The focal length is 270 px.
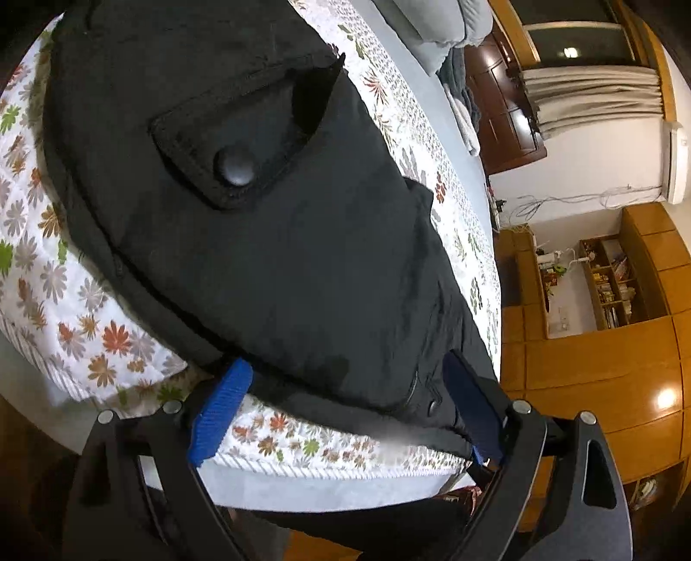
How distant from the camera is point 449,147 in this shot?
2.479 ft

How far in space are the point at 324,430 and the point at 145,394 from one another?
0.114 meters

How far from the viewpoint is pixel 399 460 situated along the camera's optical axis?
22.7 centimetres

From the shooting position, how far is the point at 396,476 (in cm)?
22.4

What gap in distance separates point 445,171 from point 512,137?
1.517m

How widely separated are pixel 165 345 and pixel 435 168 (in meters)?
0.631

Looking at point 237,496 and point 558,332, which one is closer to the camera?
point 237,496

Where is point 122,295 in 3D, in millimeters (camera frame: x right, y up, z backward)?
(-81, -5, -70)

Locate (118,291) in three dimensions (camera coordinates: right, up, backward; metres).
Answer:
(-0.082, -0.003, -0.069)

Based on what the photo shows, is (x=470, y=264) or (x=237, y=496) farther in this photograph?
(x=470, y=264)

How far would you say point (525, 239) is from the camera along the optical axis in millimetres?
2087

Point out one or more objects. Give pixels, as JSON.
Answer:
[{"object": "shelf", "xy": [605, 280]}, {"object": "round snap", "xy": [236, 166]}, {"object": "floral quilt", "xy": [52, 276]}]

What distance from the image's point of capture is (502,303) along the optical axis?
6.520 feet

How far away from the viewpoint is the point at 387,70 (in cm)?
45.2

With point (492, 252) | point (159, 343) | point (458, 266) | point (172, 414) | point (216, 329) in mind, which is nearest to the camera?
point (172, 414)

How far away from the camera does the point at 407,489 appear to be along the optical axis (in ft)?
0.812

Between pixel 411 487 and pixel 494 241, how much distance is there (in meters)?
2.547

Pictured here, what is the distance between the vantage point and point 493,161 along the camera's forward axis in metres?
1.667
